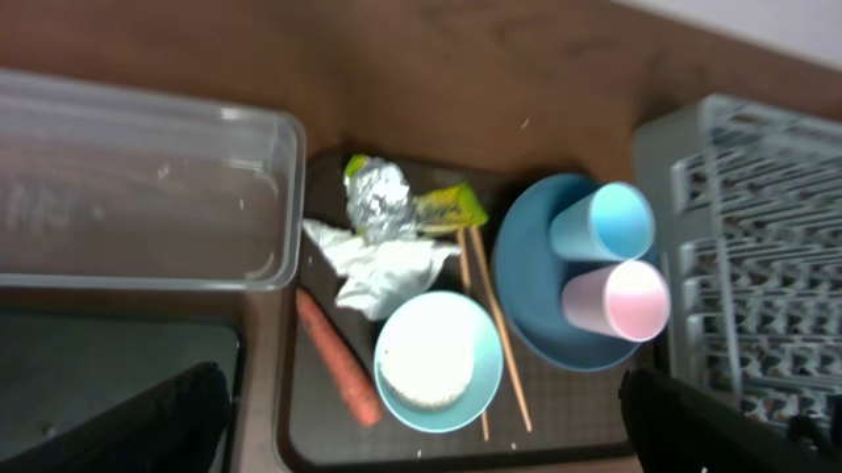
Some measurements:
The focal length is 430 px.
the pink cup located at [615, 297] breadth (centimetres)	6.6
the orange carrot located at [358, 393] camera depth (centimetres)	36.4
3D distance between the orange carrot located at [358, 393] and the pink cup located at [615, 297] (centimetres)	25.4
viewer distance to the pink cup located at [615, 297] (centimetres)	40.8
